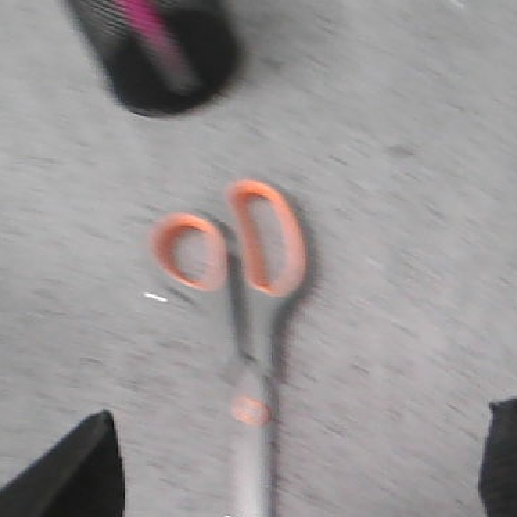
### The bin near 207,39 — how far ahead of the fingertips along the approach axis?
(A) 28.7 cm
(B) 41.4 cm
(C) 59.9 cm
A

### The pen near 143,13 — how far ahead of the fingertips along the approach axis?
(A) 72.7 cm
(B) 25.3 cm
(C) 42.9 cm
B

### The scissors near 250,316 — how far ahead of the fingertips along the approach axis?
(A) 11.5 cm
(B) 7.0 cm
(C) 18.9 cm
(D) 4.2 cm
C

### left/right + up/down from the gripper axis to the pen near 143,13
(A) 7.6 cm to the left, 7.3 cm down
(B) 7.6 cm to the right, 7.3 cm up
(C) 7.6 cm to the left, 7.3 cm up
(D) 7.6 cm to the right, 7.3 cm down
C

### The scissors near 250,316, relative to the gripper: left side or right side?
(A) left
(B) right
A

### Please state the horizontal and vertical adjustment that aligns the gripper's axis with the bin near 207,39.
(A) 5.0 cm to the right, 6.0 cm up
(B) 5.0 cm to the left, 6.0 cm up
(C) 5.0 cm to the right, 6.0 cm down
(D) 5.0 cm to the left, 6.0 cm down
B

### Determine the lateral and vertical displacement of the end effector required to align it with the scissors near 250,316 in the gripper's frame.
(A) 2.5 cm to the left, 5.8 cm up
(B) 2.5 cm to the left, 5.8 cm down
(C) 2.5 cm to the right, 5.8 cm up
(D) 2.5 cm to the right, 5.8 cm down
B

